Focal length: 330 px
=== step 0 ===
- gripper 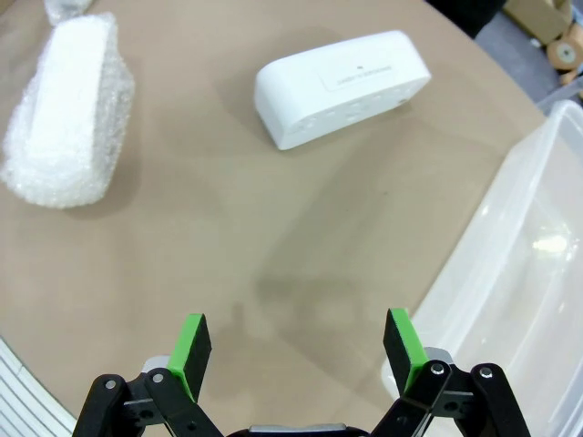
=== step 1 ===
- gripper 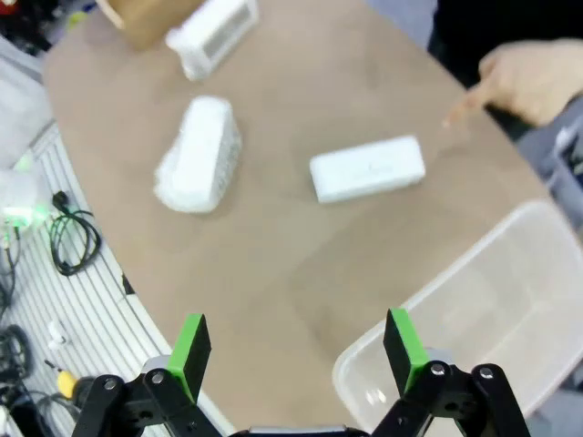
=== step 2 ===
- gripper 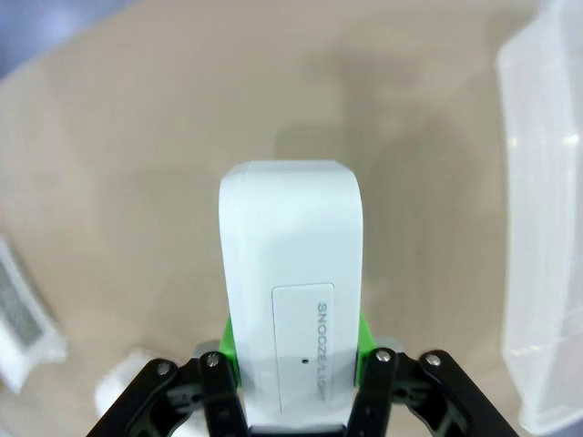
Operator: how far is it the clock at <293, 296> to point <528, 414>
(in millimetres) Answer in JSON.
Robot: {"estimate_mm": 230}
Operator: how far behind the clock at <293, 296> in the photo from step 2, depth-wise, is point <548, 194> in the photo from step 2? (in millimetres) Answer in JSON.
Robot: {"estimate_mm": 52}
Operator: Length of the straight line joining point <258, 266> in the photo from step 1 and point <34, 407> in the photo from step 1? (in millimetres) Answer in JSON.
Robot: {"estimate_mm": 814}
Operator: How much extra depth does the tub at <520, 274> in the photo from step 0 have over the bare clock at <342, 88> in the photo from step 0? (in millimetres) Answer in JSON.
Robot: {"estimate_mm": 79}
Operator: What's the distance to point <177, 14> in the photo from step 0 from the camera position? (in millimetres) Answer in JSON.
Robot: {"estimate_mm": 282}
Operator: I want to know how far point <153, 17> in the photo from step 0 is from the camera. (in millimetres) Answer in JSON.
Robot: {"estimate_mm": 278}
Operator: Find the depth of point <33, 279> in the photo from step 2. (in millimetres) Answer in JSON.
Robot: {"estimate_mm": 291}
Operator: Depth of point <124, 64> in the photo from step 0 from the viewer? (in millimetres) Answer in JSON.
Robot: {"estimate_mm": 268}
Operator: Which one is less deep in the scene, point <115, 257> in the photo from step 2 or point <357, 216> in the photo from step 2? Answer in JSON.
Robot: {"estimate": "point <357, 216> in the photo from step 2"}
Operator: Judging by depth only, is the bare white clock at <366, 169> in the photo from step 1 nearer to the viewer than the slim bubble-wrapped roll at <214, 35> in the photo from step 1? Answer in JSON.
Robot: {"estimate": true}
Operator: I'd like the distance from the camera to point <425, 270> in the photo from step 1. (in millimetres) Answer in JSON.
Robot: {"estimate_mm": 416}
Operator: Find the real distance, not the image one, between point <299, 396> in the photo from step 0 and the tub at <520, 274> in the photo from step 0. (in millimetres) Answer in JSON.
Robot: {"estimate_mm": 255}
